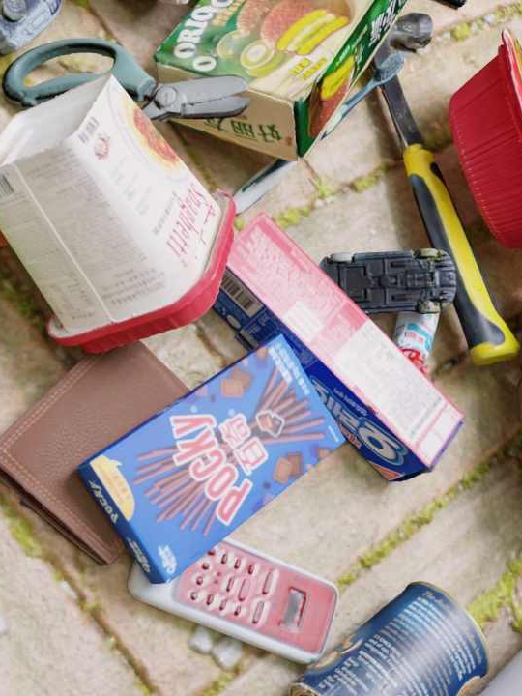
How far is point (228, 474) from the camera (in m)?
0.541
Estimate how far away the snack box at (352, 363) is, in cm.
62.2
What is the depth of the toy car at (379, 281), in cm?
65.8
